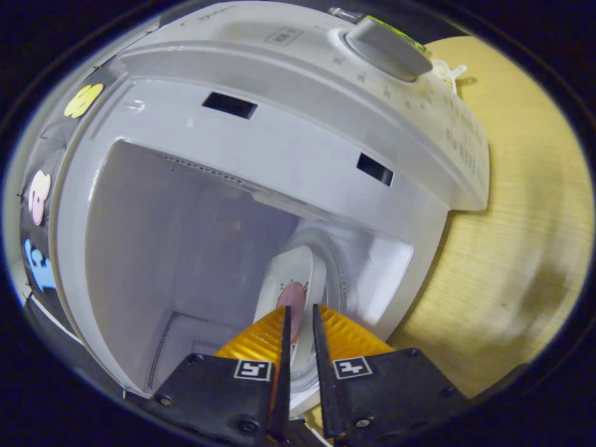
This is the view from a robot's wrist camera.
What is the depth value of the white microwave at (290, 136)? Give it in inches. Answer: 3 in
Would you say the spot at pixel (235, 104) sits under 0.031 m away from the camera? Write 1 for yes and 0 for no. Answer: 0
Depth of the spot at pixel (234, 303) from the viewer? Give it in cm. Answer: 39 cm
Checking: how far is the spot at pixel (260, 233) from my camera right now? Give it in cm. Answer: 42 cm
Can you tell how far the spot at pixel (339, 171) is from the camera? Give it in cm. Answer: 8 cm
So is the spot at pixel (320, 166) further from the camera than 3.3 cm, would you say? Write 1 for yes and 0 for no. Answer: 1
